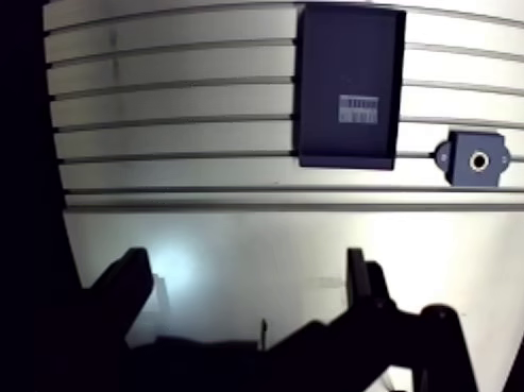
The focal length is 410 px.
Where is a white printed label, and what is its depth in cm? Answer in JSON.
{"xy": [356, 107], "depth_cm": 51.8}
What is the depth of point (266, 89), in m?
0.512
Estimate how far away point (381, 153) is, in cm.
54.1
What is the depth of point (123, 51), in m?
0.483
